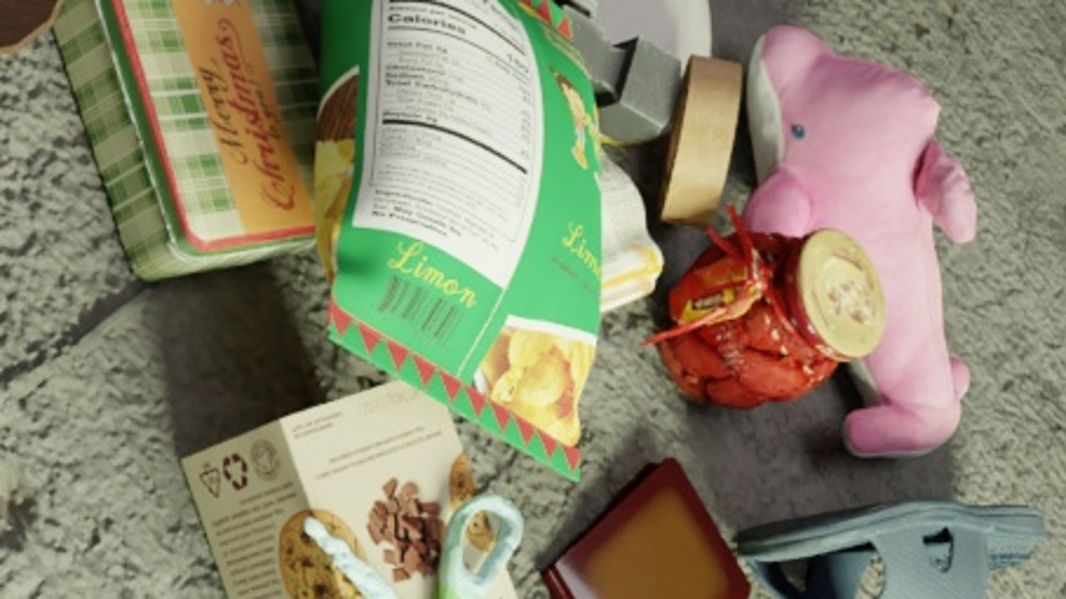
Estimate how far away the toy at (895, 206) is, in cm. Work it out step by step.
Edges: (862, 58), (854, 454)
Physical size ≈ 23.0 cm
Size in the image = sqrt((862 - 854)^2 + (454 - 58)^2) = 396 px
Focal length ≈ 2150 px
Distance = focal length * physical size / size in the image = 2150 * 23.0 / 396 = 124.9 cm
